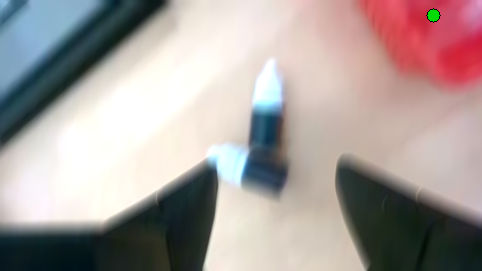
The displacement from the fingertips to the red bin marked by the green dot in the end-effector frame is nine centimetres to the right, six centimetres up and six centimetres forward.
